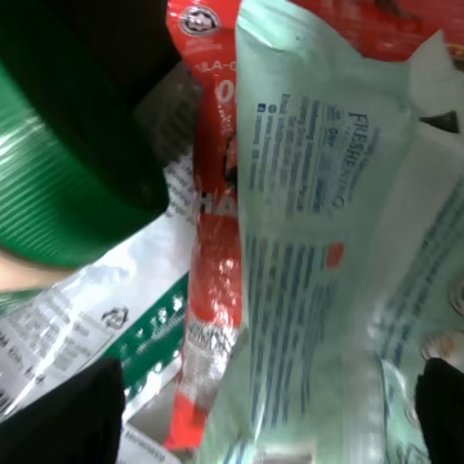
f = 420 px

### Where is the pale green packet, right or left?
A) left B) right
B

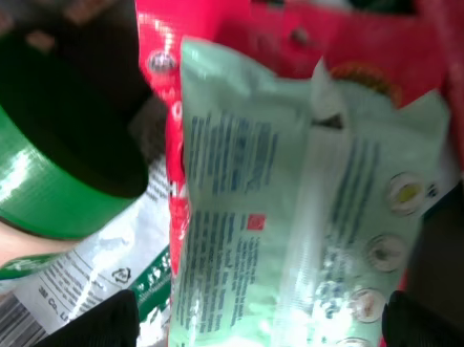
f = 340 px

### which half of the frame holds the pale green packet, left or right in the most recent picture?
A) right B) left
A

